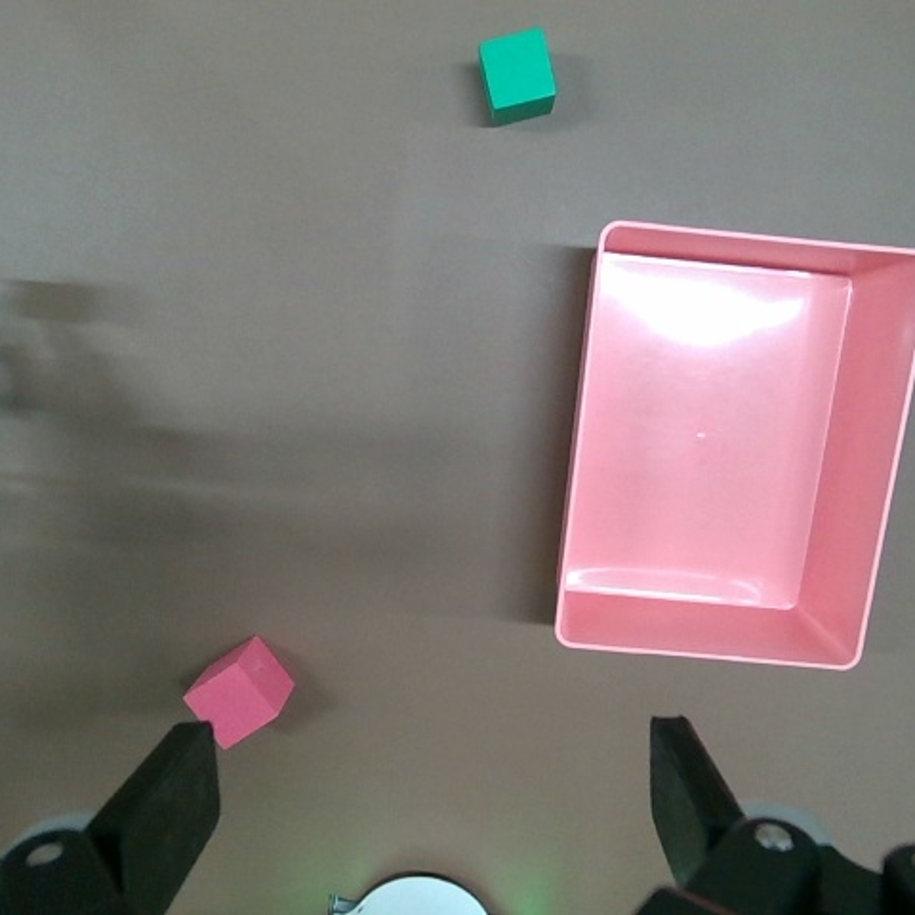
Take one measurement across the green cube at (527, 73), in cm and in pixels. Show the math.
Actual span: about 5.1 cm
Edge pixels: (484, 83), (551, 69)
Apparent span = sqrt((551 - 484)^2 + (83 - 69)^2) = 68 px
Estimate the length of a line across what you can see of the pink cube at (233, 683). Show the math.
Actual span: about 6.6 cm
Edge pixels: (218, 662), (263, 723)
Apparent span = sqrt((263 - 218)^2 + (723 - 662)^2) = 76 px
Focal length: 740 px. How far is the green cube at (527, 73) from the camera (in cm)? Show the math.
Depth = focal length * actual span / apparent span = 740 * 5.1 / 68 = 55.5 cm
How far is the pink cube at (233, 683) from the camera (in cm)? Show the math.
Depth = focal length * actual span / apparent span = 740 * 6.6 / 76 = 64.3 cm
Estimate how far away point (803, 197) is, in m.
0.607
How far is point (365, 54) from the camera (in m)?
0.593
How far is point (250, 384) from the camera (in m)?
0.644
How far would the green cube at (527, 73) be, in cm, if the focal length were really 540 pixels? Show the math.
Depth = focal length * actual span / apparent span = 540 * 5.1 / 68 = 40.5 cm
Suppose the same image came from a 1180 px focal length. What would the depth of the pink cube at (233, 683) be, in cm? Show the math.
Depth = focal length * actual span / apparent span = 1180 * 6.6 / 76 = 102.5 cm
